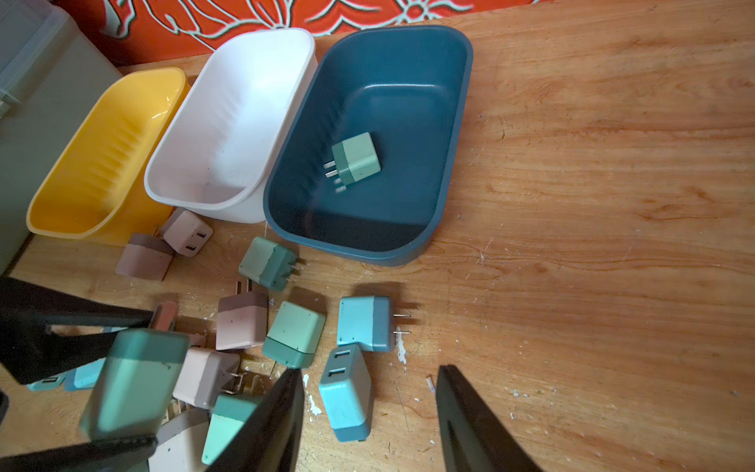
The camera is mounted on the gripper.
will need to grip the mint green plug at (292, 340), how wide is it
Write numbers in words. four centimetres
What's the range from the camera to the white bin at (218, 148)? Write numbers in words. thirty-eight centimetres
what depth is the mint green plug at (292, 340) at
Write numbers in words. twenty-three centimetres
